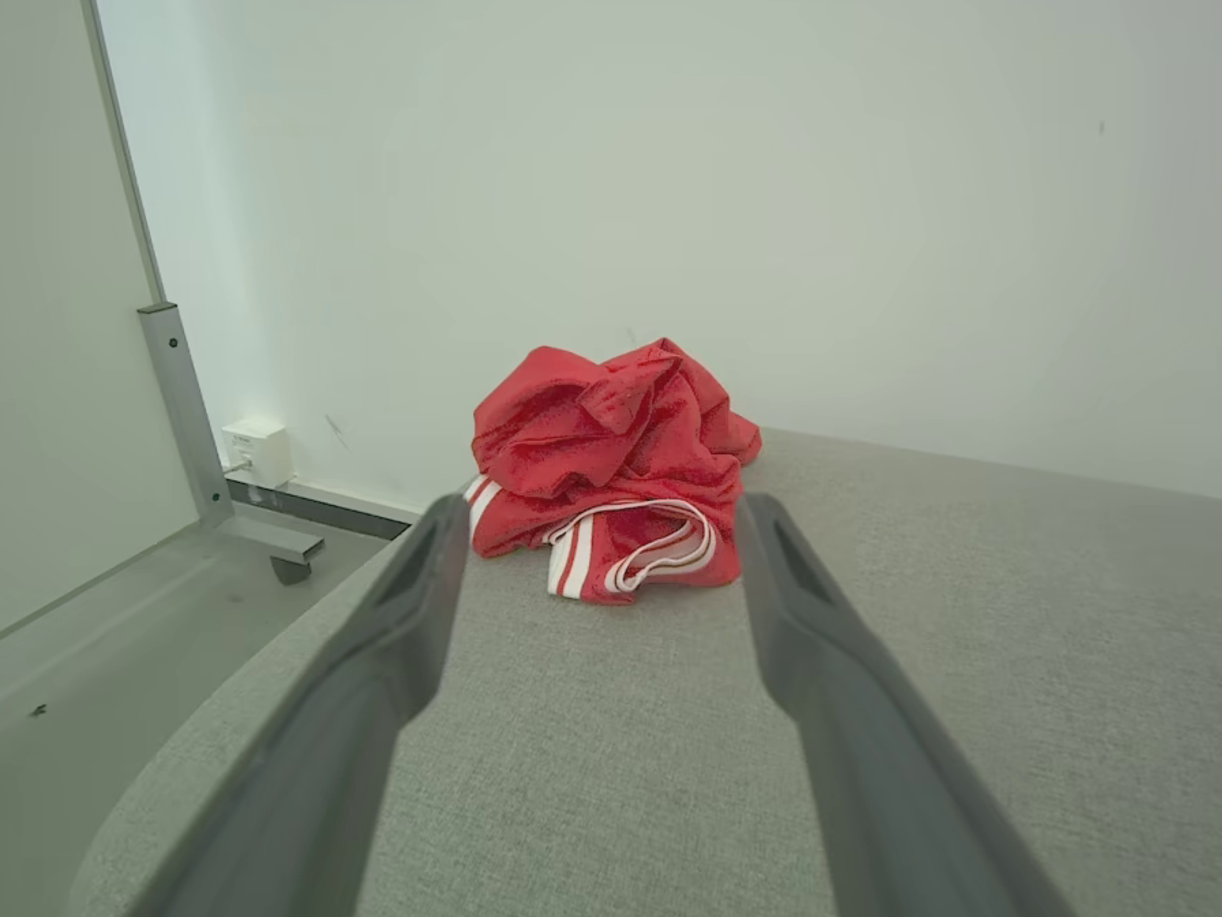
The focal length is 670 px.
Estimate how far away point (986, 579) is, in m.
0.334
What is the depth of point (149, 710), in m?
0.721
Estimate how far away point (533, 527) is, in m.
0.360
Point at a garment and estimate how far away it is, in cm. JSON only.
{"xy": [608, 468], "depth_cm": 33.5}
